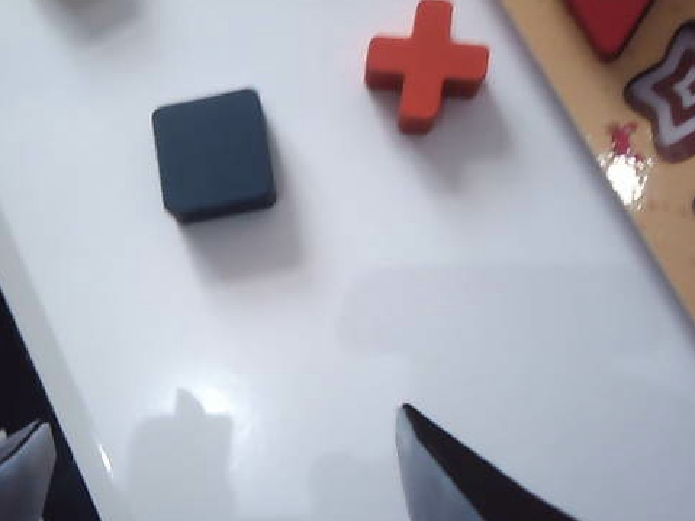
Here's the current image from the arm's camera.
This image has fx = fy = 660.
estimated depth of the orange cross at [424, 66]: 19.1 cm
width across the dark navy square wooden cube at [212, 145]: 3.3 cm
